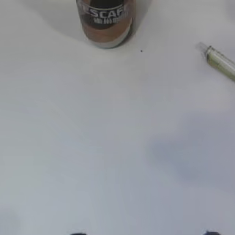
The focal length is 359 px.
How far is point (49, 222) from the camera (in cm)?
34.5
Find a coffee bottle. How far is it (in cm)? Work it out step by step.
Position in the image: (107, 18)
Opposite edges: (80, 24), (133, 24)
Apparent span = 133 - 80 = 53 px
Real span ≈ 5.3 cm
Depth = focal length · real span / apparent span = 359 · 5.3 / 53 = 35.9 cm
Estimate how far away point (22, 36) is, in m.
0.39
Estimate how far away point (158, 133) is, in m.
0.37
